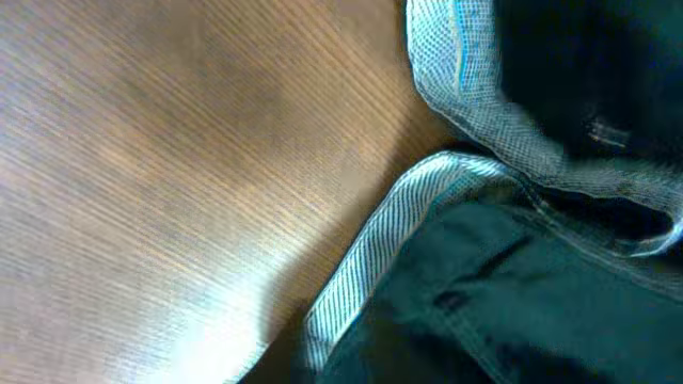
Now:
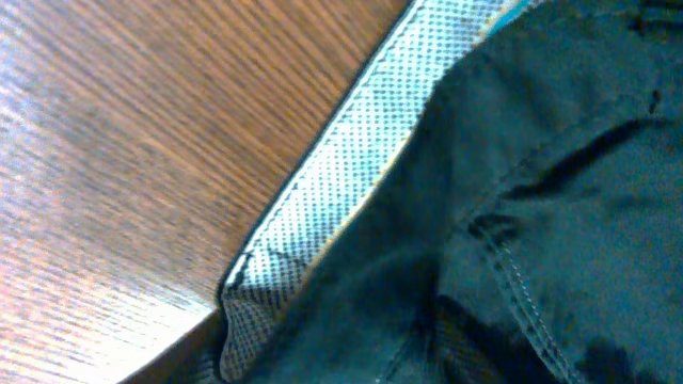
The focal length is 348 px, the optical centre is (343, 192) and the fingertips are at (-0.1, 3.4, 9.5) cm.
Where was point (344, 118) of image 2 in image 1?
[351, 257]
